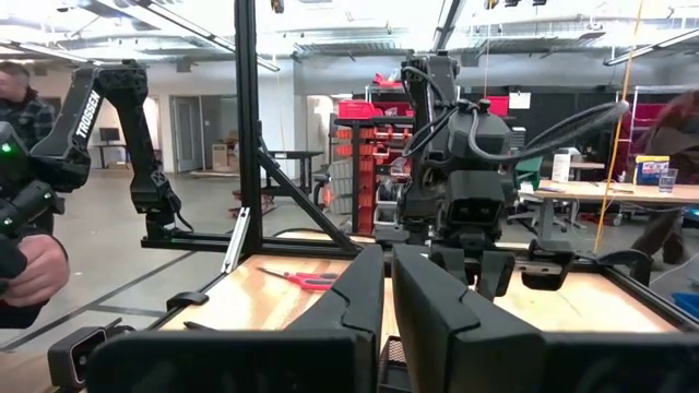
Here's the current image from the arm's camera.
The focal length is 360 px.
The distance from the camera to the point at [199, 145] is 185.8 inches.
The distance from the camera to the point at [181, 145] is 184.5 inches.
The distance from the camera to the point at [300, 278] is 25.3 inches.
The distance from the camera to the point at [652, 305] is 21.5 inches.
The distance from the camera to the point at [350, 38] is 178.0 inches.
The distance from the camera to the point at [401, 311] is 3.5 inches.
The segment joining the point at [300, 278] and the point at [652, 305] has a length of 22.4 inches.
